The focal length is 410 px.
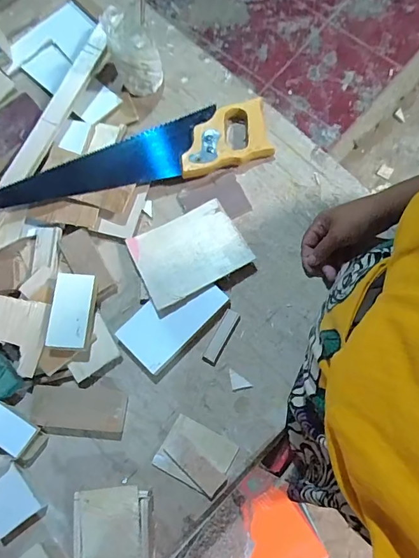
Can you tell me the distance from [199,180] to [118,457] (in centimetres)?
40.3

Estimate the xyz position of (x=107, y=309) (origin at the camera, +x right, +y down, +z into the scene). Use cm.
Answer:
(-14.2, 4.5, 58.6)

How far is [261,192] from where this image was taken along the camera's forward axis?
61.2 cm

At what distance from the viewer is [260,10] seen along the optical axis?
1394 millimetres

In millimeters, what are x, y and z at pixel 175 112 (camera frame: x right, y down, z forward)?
(-51, -256, 673)

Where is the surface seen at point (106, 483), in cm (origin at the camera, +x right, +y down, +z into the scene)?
(-13.3, 26.6, 51.9)

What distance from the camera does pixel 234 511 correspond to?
1.882 ft

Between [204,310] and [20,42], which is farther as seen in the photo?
[20,42]

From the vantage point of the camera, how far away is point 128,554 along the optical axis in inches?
17.99

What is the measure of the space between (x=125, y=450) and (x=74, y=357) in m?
0.139

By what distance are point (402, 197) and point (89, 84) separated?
495mm

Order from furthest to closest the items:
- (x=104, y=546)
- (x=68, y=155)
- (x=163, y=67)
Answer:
(x=163, y=67) > (x=68, y=155) > (x=104, y=546)

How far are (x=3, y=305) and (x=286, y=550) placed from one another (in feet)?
3.164

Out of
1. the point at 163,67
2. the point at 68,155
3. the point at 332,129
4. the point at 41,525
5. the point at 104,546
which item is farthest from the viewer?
the point at 332,129

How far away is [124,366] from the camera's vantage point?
1.832 feet

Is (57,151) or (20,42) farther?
(20,42)

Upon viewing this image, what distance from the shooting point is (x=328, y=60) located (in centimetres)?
133.0

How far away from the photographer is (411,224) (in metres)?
0.288

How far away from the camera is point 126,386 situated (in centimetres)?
55.1

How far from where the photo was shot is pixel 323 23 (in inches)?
53.67

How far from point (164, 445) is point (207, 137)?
429 millimetres

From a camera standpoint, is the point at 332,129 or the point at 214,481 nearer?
the point at 214,481

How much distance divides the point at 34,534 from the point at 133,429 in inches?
6.83
